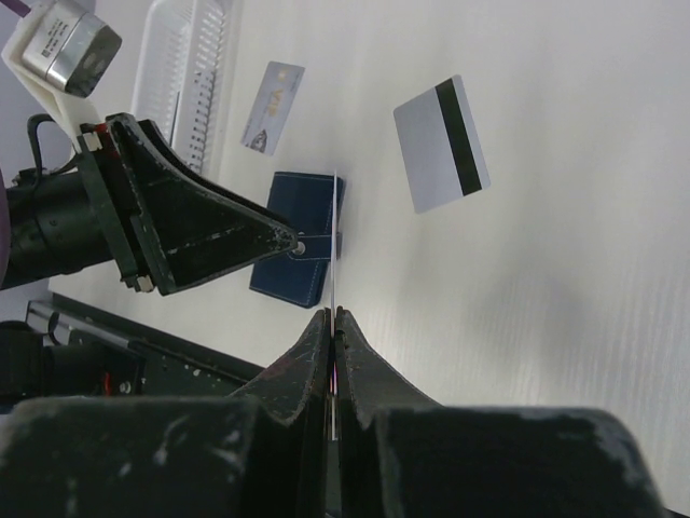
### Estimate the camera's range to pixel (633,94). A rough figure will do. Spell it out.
Nine inches.

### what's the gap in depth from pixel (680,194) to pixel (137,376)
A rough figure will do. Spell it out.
Ten inches.

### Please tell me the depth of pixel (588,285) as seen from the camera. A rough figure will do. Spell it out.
Nine inches.

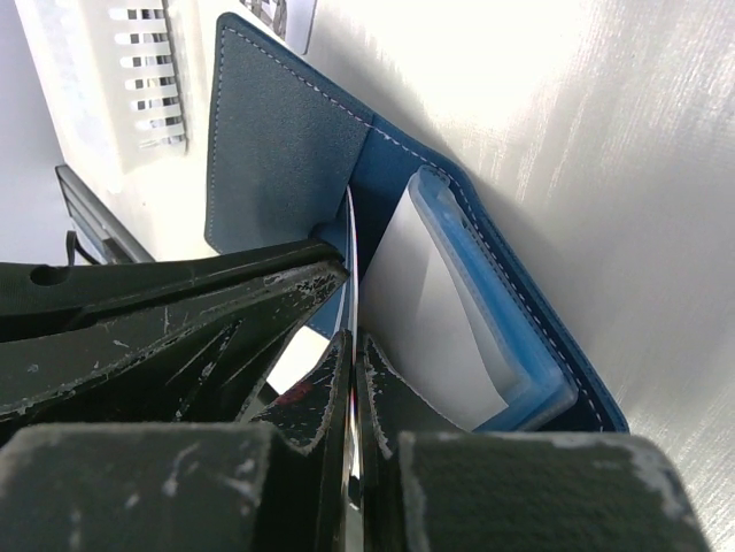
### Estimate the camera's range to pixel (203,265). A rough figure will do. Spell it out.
Five inches.

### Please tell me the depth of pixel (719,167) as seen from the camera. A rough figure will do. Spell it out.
Three inches.

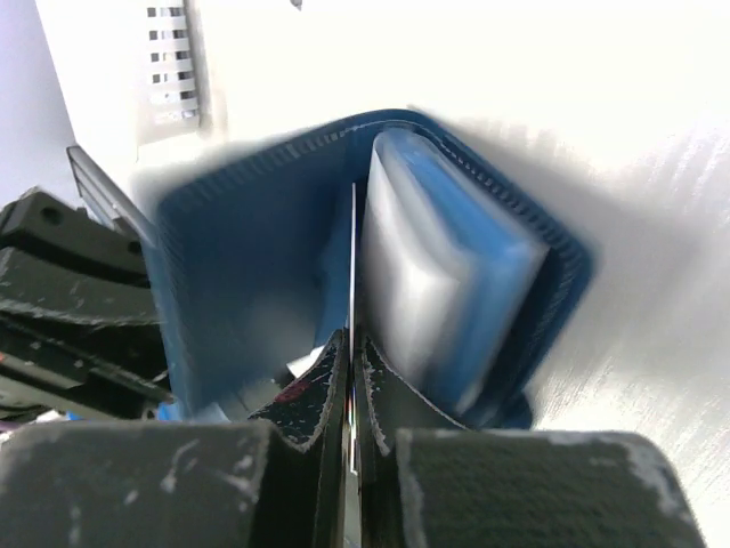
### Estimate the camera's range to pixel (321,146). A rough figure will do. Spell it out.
Five inches.

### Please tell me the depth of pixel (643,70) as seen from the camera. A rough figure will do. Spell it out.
Three inches.

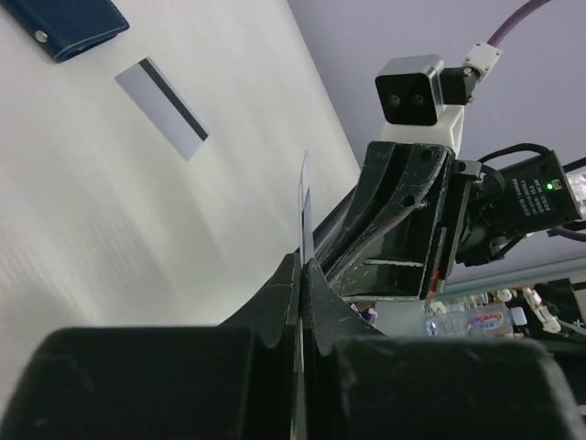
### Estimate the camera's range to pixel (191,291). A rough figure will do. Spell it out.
Eleven inches.

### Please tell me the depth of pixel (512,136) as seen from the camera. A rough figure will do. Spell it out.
Twenty-five inches.

